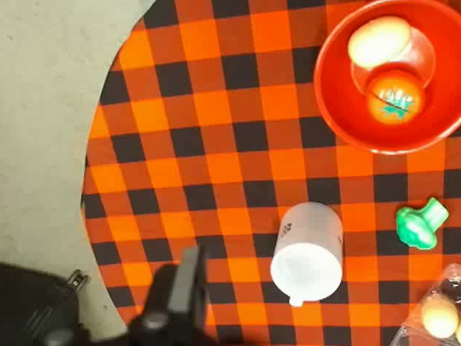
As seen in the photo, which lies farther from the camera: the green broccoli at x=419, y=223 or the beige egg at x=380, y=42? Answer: The green broccoli
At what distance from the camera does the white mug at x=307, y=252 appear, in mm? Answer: 616 mm
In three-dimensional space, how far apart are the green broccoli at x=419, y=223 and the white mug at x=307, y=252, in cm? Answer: 14.8 cm
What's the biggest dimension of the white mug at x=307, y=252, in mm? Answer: 130 mm
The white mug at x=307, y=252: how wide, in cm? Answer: 7.9 cm
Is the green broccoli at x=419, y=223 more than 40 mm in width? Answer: Yes
